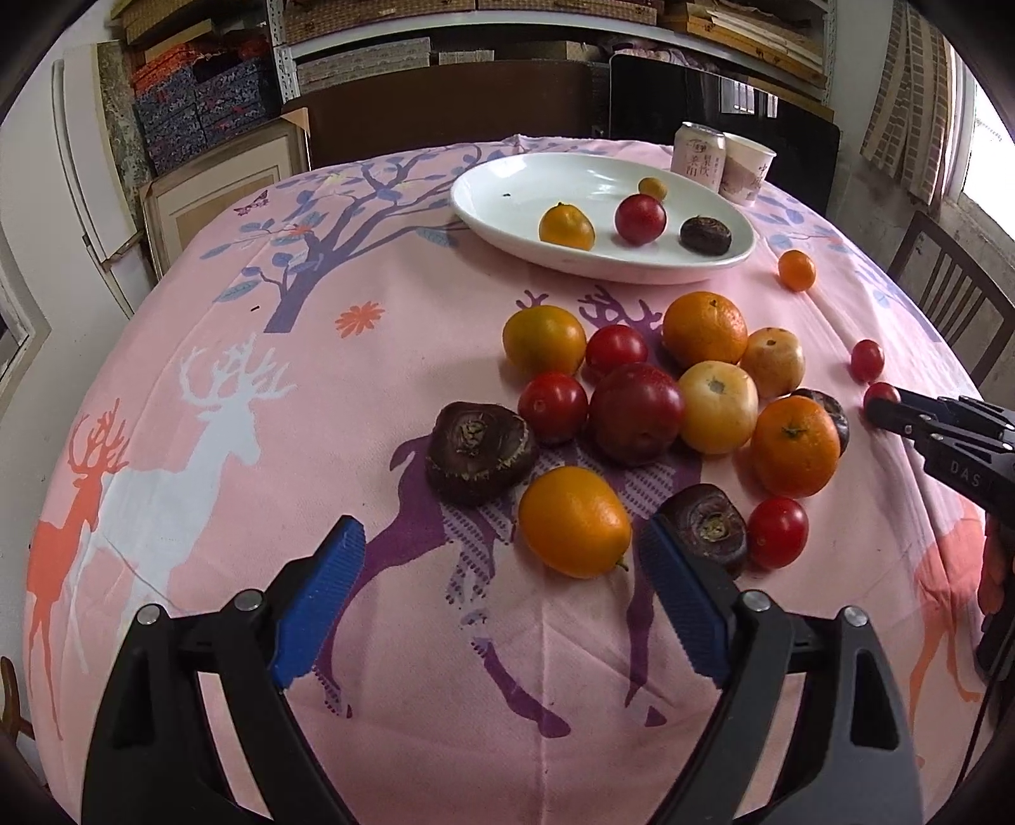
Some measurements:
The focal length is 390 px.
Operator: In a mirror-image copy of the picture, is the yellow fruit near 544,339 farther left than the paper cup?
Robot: no
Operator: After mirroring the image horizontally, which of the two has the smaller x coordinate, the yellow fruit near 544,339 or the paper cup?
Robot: the paper cup
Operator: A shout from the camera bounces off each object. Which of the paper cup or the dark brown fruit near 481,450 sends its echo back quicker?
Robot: the dark brown fruit
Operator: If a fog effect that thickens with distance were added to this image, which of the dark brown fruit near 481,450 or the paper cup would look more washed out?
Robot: the paper cup
